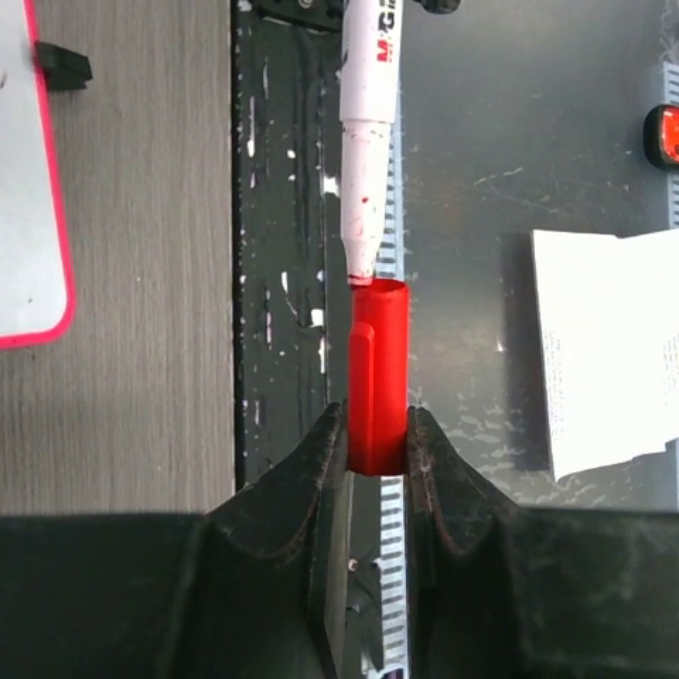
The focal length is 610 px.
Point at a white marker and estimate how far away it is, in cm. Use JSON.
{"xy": [369, 106], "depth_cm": 10.4}
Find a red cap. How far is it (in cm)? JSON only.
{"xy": [378, 345], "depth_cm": 11.7}
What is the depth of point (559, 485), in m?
0.55
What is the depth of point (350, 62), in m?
0.10
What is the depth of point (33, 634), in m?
0.03
